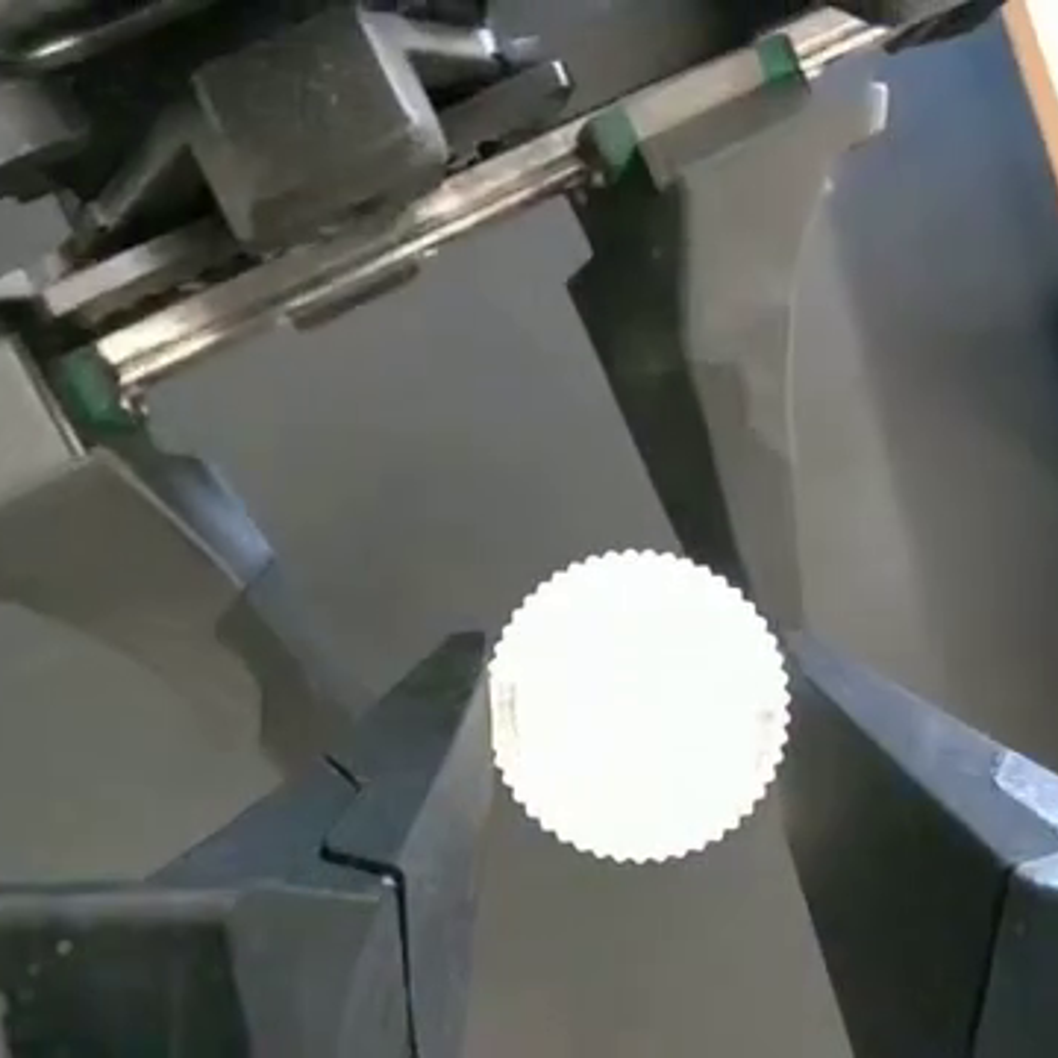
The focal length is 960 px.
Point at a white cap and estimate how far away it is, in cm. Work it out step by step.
Position in the image: (636, 665)
Opposite edges: (640, 553), (640, 859)
Size in pixels = 859 - 553 = 306 px
Real size: about 2.8 cm
Depth = focal length * real size / size in pixels = 960 * 2.8 / 306 = 8.8 cm
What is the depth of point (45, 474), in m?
0.098
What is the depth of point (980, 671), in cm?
27.3
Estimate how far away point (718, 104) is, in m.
0.116
